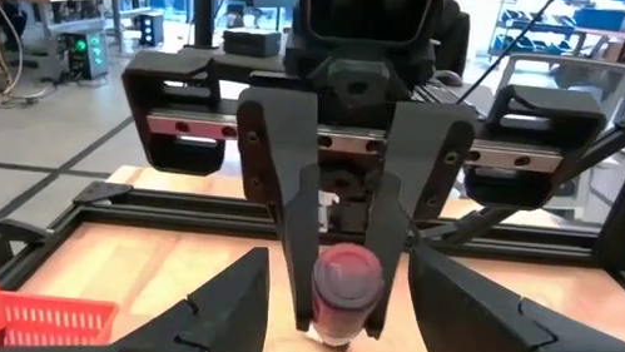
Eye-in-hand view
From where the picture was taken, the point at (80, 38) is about 4.082 m away.
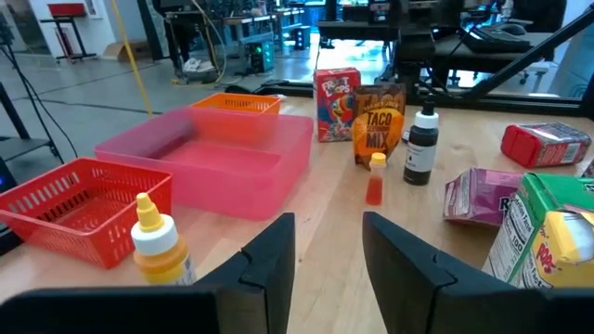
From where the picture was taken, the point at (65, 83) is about 4.379 m away.
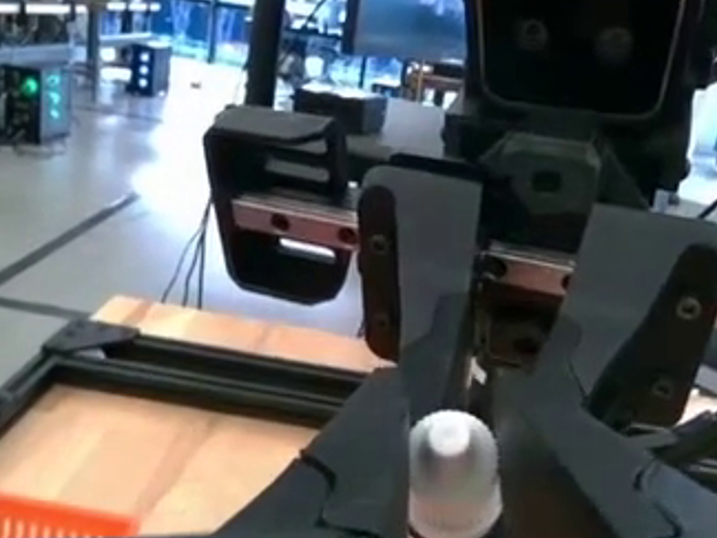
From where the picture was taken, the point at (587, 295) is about 0.146 m away.
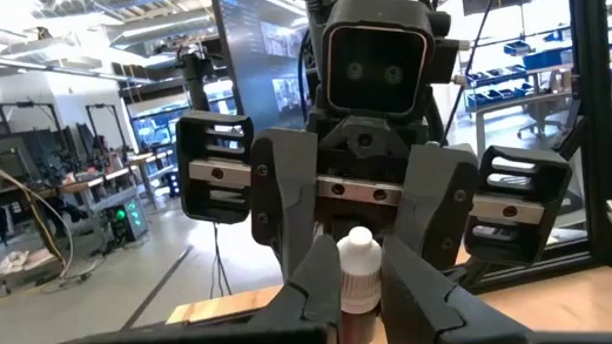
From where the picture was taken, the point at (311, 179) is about 0.162 m away.
